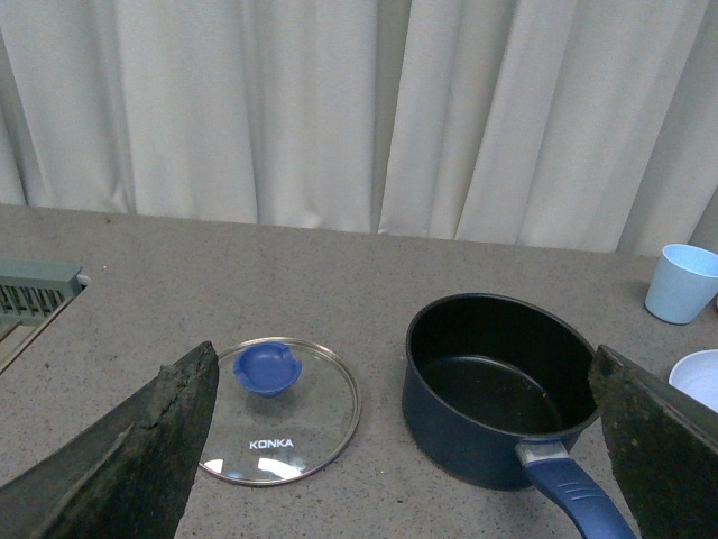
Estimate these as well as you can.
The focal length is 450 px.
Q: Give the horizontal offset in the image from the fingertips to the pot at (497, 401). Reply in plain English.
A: Roughly 0.127 m to the right for the pot.
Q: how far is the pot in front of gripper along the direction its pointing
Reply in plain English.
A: Approximately 0.239 m.
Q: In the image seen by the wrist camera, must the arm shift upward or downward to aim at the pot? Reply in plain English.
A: Down, toward the pot.
